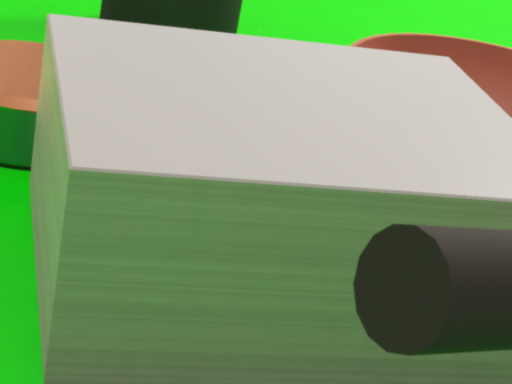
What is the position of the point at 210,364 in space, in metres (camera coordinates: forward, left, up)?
(0.379, 0.015, -0.058)

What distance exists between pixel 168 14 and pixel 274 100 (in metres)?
0.269

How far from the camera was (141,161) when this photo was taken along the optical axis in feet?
1.144

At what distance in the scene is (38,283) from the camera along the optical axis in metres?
0.414

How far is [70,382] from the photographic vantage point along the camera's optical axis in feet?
1.215

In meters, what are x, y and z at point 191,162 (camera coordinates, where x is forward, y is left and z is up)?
(0.354, 0.020, 0.009)

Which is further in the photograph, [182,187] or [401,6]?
[401,6]

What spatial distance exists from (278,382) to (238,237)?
0.199 ft

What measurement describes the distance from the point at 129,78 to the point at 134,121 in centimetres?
4.1

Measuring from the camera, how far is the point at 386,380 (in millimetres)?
398

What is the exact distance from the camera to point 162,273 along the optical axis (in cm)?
35.9

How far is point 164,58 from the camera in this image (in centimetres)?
43.9

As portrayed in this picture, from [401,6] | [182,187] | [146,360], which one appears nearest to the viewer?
[182,187]

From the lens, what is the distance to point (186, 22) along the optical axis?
0.675 metres

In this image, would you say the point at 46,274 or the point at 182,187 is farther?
the point at 46,274

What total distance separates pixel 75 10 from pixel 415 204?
1.399 feet

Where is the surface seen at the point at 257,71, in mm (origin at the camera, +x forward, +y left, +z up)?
(445, 0, 48)

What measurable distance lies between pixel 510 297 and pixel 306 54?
300 mm

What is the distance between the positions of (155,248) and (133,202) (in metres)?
0.018

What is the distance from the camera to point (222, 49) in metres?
0.463

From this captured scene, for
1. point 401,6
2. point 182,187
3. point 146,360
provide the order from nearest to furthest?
point 182,187 < point 146,360 < point 401,6

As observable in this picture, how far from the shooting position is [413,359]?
15.59 inches

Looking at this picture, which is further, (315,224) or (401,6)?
(401,6)
